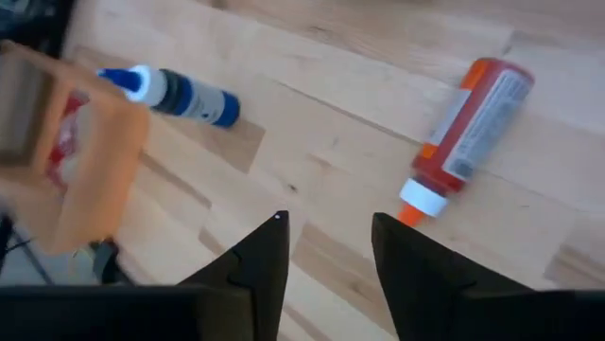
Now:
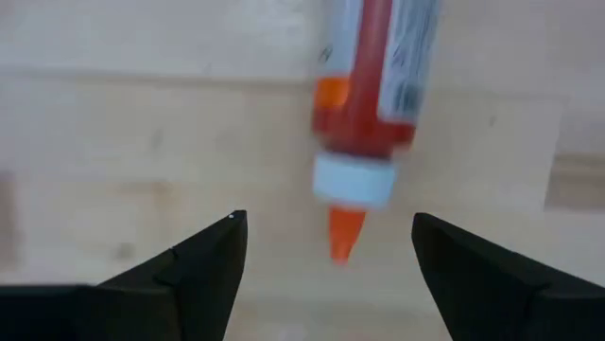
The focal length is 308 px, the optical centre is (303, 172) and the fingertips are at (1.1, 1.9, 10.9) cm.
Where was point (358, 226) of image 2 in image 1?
[417, 222]
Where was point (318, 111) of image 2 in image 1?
[417, 157]
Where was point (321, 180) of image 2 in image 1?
[405, 190]
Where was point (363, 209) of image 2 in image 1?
[422, 214]
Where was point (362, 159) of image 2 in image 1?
[429, 186]
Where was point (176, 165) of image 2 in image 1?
[338, 158]
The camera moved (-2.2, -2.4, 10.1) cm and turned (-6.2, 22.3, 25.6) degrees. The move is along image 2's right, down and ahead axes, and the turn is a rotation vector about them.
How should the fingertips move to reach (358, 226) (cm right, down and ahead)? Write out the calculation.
In image 1: (417, 222)
Lens distortion: small
Without the rotation = (417, 222) rotated by (6.2, -22.3, -25.6) degrees = (298, 162)
Parallax in y = 162 - 226 = -64 px
Pixels from centre = 162 - 172 = -10 px
Depth = (focal length * move down - pixels from centre * move ahead) / parallax = (308 * (-2.4) - (-10) * 10.1) / (-64) = (-739.2 - (-101)) / (-64) = -638.2 / (-64) = 10.0 cm
Right of the camera = (x - centre x) * depth / focal length = (358 - 303) * 10.0 / 308 = 1.8 cm
Down from the camera = (y - centre y) * depth / focal length = (226 - 172) * 10.0 / 308 = 1.8 cm
Offset = (right, down, depth) - fingertips = (1.8, 1.8, 10.0) - (1.1, 1.9, 10.9) = (0.7, -0.1, -0.9) cm
Between the fingers? yes
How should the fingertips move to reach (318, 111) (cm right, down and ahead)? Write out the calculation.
In image 1: (417, 157)
Lens distortion: small
Without the rotation = (417, 157) rotated by (6.2, -22.3, -25.6) degrees = (273, 105)
Parallax in x = 273 - 318 = -45 px
Pixels from centre = 273 - 303 = -30 px
Depth = (focal length * move right - pixels from centre * move ahead) / parallax = (308 * (-2.2) - (-30) * 10.1) / (-45) = (-677.6 - (-303)) / (-45) = -374.6 / (-45) = 8.3 cm
Right of the camera = (x - centre x) * depth / focal length = (318 - 303) * 8.3 / 308 = 0.4 cm
Down from the camera = (y - centre y) * depth / focal length = (111 - 172) * 8.3 / 308 = -1.6 cm
Offset = (right, down, depth) - fingertips = (0.4, -1.6, 8.3) - (1.1, 1.9, 10.9) = (-0.7, -3.5, -2.6) cm
Between the fingers? no
